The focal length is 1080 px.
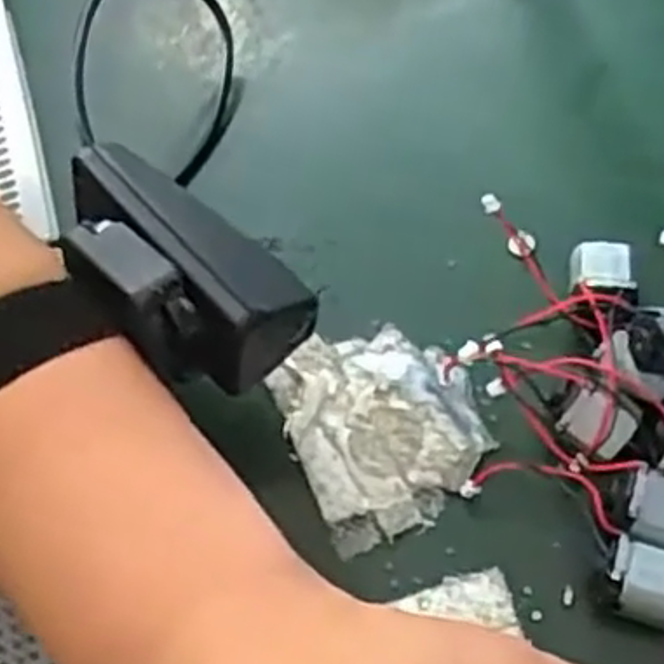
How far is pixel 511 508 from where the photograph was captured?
294 millimetres

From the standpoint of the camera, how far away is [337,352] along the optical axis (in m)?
0.322

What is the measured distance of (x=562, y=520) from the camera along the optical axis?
0.950ft

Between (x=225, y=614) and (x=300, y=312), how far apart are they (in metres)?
0.086

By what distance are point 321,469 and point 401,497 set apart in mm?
24

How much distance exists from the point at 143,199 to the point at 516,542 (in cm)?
13.5

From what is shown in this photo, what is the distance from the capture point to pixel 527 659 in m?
0.213

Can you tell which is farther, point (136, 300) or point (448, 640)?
point (136, 300)

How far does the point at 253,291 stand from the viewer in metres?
0.263

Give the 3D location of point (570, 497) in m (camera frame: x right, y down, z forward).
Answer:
(0.065, 0.045, 0.290)

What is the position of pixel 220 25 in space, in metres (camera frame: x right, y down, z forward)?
(-0.037, -0.102, 0.364)

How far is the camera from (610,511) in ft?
0.910

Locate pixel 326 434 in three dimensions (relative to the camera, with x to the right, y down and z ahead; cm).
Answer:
(-0.1, 2.9, 30.9)

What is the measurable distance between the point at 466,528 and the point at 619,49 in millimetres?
180

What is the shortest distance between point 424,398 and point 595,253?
66 mm

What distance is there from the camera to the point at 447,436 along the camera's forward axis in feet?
0.996

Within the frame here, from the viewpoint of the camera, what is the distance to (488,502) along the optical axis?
295mm

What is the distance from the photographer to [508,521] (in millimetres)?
293
